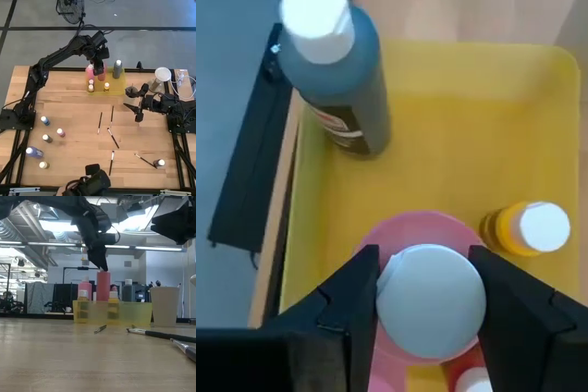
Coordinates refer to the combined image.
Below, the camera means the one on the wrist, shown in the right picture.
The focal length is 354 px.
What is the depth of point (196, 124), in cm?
121.0
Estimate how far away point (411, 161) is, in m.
0.296
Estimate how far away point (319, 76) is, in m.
0.163
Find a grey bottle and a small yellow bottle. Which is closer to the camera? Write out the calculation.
Grey bottle: pixel (334, 71), depth ≈ 16.2 cm
Small yellow bottle: pixel (529, 230), depth ≈ 18.7 cm
Depths: 16.2 < 18.7
Closer: grey bottle
